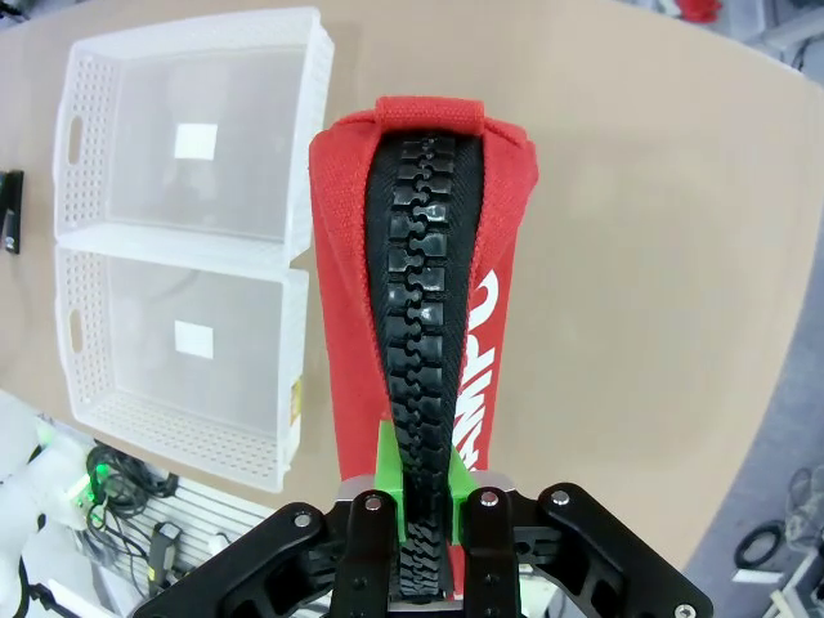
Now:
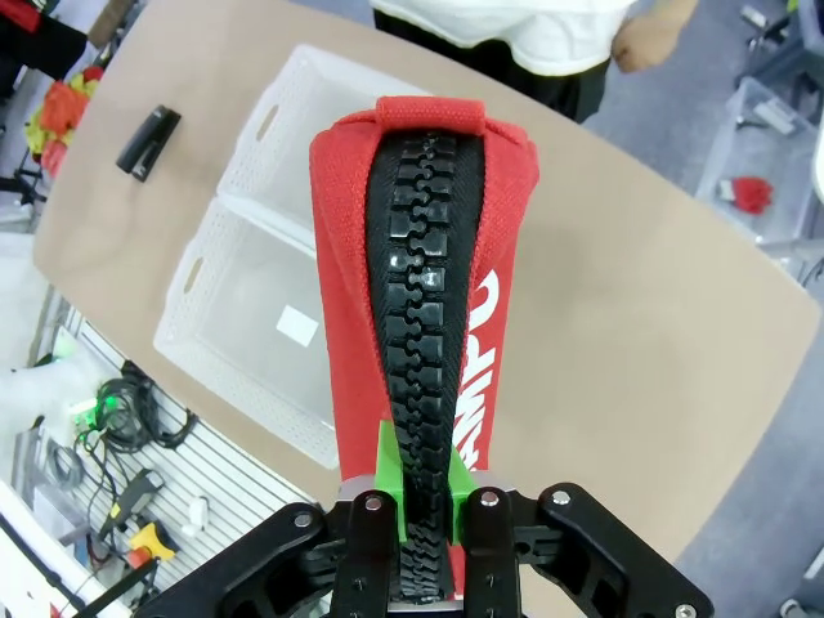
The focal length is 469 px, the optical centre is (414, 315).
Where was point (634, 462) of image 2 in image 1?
[649, 363]
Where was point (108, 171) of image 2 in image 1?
out of view
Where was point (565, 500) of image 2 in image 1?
on the gripper
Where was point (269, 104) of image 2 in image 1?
[68, 119]
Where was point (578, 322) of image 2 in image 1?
hidden
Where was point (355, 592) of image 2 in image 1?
on the gripper
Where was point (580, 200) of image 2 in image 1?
[450, 54]
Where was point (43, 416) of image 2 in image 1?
[43, 513]
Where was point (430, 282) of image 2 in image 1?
moved
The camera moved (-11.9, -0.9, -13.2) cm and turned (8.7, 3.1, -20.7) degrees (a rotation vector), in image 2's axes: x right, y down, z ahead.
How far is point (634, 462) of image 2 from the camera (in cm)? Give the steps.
In image 1: (649, 363)
Lens distortion: too large to triangulate
Depth by eye ≈ 52.9 cm
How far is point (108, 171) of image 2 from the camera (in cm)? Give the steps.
In image 1: out of view, so can't triangulate
Depth by eye ≈ 62.8 cm
